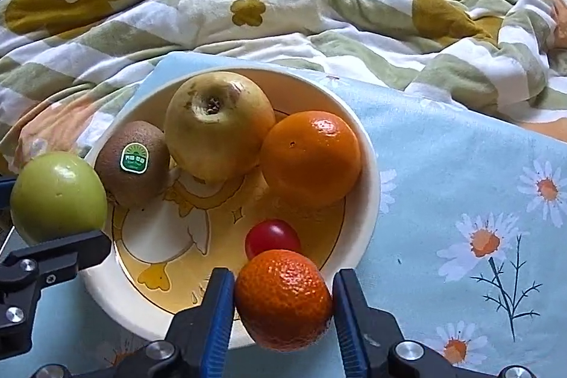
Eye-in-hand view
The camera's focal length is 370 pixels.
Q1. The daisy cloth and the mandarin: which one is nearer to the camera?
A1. The mandarin

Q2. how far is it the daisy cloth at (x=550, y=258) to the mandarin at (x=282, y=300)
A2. Roughly 20.3 cm

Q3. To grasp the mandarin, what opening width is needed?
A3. Roughly 3.0 cm

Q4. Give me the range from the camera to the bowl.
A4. Roughly 20.4 cm

